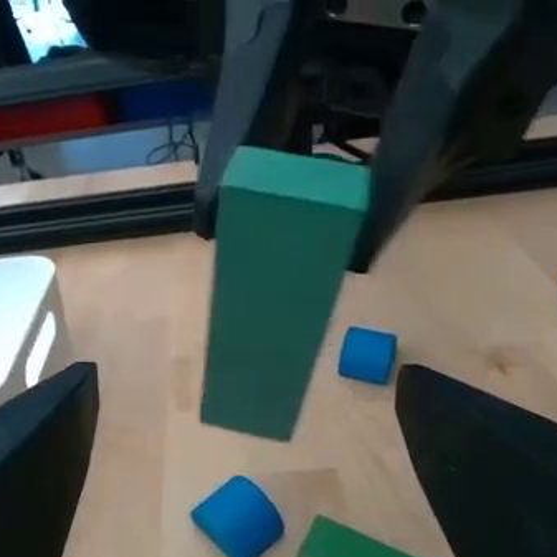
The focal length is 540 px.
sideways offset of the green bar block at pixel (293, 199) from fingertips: 0.5 cm to the right
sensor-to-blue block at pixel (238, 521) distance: 25.0 cm
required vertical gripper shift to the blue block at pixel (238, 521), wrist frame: 12.6 cm down
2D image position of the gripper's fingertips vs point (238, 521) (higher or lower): higher
